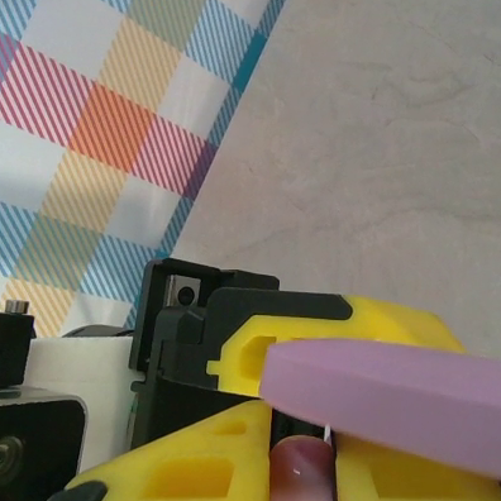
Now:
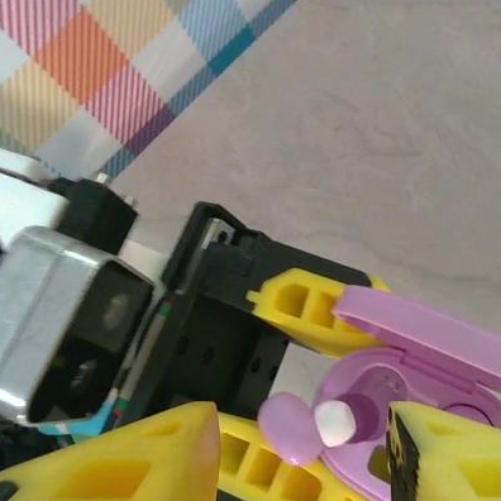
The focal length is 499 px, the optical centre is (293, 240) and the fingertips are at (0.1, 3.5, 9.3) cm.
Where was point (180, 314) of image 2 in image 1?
[144, 408]
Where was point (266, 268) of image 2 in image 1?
[222, 327]
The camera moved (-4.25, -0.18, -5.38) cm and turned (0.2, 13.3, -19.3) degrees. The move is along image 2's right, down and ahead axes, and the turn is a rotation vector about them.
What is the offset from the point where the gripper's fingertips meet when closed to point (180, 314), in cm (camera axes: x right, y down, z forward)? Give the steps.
Match in image 1: (144, 408)
Lens distortion: small
With the camera's turn undone = (144, 408) rotated by (-0.2, -13.3, 19.3) degrees = (-48, 343)
Disparity in x = -48 - 180 = -228 px
Pixels from centre = -48 - 293 = -341 px
Depth = (focal length * move right - pixels from centre * move ahead) / disparity = (499 * (-4.25) - (-341) * (-5.38)) / (-228) = (-2120.75 - 1834.58) / (-228) = -3955.33 / (-228) = 17.3 cm
Right of the camera = (x - centre x) * depth / focal length = (180 - 293) * 17.3 / 499 = -3.9 cm
Down from the camera = (y - centre y) * depth / focal length = (314 - 240) * 17.3 / 499 = 2.6 cm
From the fingertips = (right, down, depth) - fingertips = (-3.9, 2.6, 17.3) - (0.1, 3.5, 9.3) = (-4.0, -0.9, 8.0) cm
Between the fingers? no
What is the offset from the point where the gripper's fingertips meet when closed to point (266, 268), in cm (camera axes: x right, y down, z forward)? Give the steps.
Match in image 1: (222, 327)
Lens distortion: small
With the camera's turn undone = (222, 327) rotated by (-0.2, -13.3, 19.3) degrees = (72, 284)
Disparity in x = 72 - 266 = -194 px
Pixels from centre = 72 - 293 = -221 px
Depth = (focal length * move right - pixels from centre * move ahead) / disparity = (499 * (-4.25) - (-221) * (-5.38)) / (-194) = (-2120.75 - 1188.98) / (-194) = -3309.73 / (-194) = 17.1 cm
Right of the camera = (x - centre x) * depth / focal length = (266 - 293) * 17.1 / 499 = -0.9 cm
Down from the camera = (y - centre y) * depth / focal length = (268 - 240) * 17.1 / 499 = 1.0 cm
From the fingertips = (right, down, depth) - fingertips = (-0.9, 1.0, 17.1) - (0.1, 3.5, 9.3) = (-1.0, -2.5, 7.8) cm
Between the fingers? no
